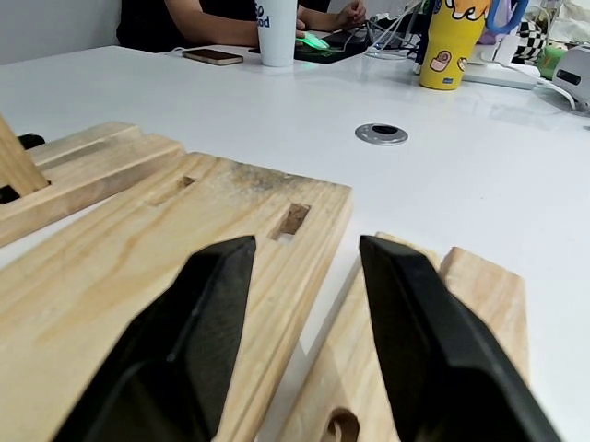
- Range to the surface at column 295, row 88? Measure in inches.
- It's 18.2 inches away.
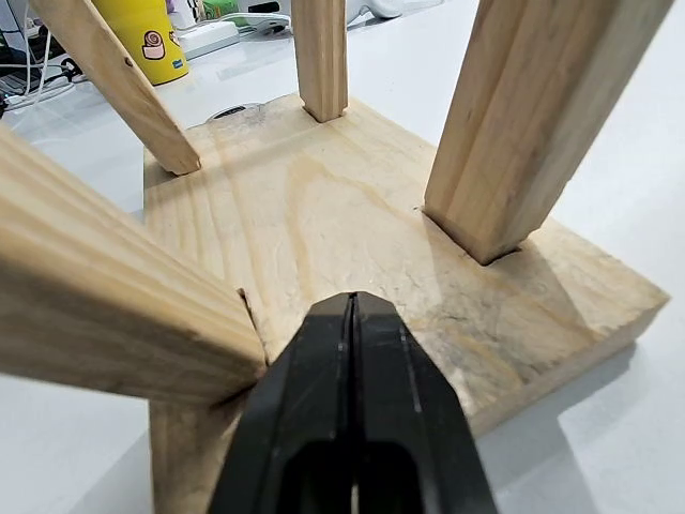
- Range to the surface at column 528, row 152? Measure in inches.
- It's 3.6 inches away.
